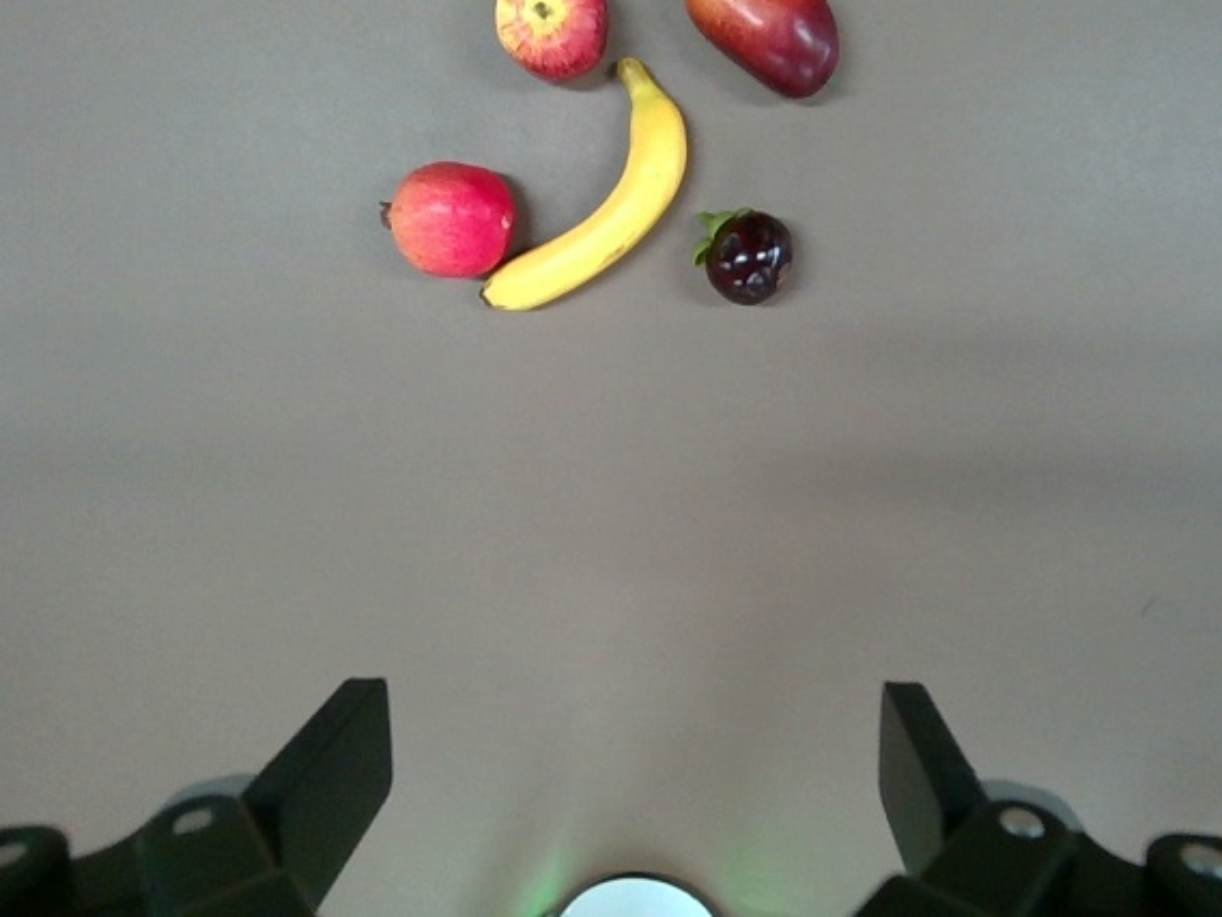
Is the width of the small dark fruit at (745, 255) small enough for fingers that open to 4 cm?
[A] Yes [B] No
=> [B]
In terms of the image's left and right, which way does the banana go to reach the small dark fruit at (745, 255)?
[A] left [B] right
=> [B]
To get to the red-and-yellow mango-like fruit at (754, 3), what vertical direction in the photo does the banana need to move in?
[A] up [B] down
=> [A]
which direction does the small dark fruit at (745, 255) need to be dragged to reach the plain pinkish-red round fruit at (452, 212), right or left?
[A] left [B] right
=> [A]
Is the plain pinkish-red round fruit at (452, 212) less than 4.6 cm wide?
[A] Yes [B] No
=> [B]
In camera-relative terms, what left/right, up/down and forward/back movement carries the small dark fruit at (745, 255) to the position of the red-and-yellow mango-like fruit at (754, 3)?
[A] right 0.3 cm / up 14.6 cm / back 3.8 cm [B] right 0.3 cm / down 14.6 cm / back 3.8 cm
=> [A]
